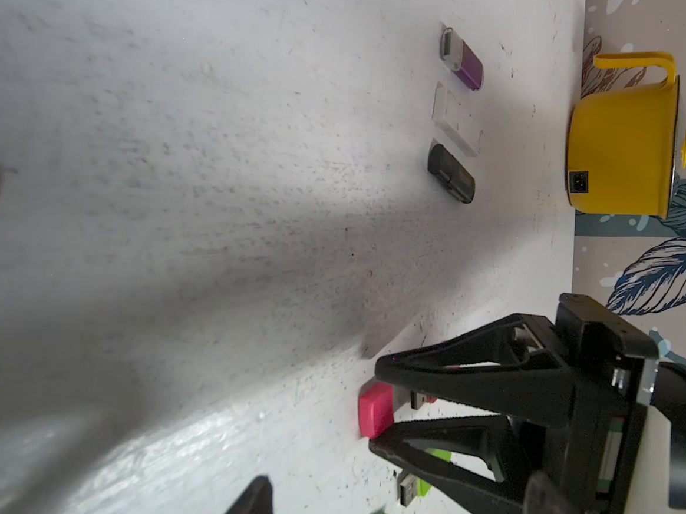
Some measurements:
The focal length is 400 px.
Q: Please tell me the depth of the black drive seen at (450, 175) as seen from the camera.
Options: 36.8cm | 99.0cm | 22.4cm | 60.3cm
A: 22.4cm
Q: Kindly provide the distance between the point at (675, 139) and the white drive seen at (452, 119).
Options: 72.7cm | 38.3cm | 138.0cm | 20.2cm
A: 38.3cm
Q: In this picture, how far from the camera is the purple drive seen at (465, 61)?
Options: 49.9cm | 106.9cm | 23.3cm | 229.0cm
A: 23.3cm
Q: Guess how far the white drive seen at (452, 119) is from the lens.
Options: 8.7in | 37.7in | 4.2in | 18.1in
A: 8.7in
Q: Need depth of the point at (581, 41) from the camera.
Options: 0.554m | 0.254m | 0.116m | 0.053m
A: 0.554m
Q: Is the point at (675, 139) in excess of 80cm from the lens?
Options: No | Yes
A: No
